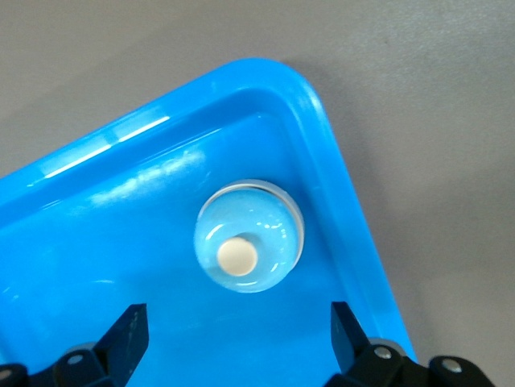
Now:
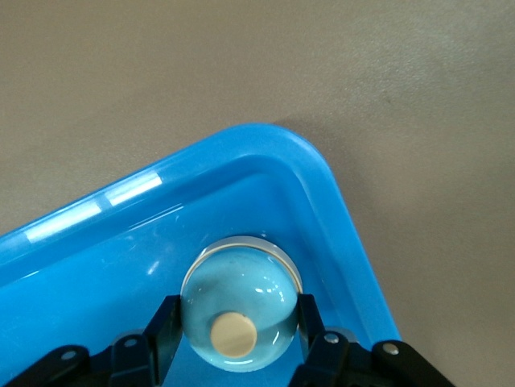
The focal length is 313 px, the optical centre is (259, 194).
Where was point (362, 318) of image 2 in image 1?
[346, 241]
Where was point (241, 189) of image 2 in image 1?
[243, 126]
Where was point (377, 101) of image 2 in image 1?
[375, 42]
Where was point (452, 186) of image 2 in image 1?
[443, 127]
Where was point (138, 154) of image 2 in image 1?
[152, 93]
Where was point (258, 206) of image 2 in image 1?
[259, 143]
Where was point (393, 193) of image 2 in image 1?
[386, 132]
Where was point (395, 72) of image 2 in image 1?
[394, 13]
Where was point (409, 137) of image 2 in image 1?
[404, 78]
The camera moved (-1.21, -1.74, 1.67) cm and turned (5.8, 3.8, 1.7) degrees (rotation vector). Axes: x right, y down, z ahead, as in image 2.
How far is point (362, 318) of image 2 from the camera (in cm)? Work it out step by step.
In image 1: (346, 241)
Lens distortion: small
Corrected for the turn = (346, 241) rotated by (-5.8, -3.8, -1.7) degrees = (327, 271)
Parallax in y = 271 - 318 = -47 px
Pixels from centre = 271 - 194 = 77 px
Depth = (focal length * move down - pixels from centre * move ahead) / parallax = (313 * (-1.74) - 77 * 1.67) / (-47) = (-544.62 - 128.59) / (-47) = -673.21 / (-47) = 14.3 cm
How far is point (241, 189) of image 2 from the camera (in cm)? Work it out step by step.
In image 1: (243, 126)
Lens distortion: small
Corrected for the turn = (243, 126) rotated by (-5.8, -3.8, -1.7) degrees = (221, 159)
Parallax in y = 159 - 189 = -30 px
Pixels from centre = 159 - 194 = -35 px
Depth = (focal length * move down - pixels from centre * move ahead) / parallax = (313 * (-1.74) - (-35) * 1.67) / (-30) = (-544.62 - (-58.45)) / (-30) = -486.17 / (-30) = 16.2 cm
